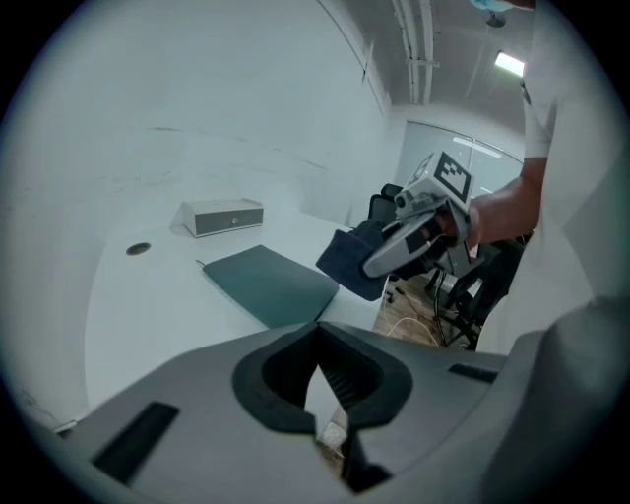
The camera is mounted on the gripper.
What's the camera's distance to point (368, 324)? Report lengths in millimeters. Depth: 199 millimeters.
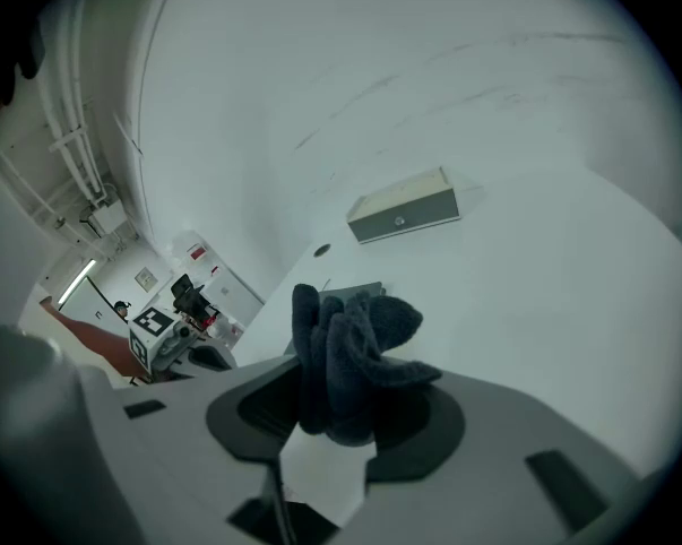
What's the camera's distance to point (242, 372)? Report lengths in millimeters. Depth: 70 millimeters.
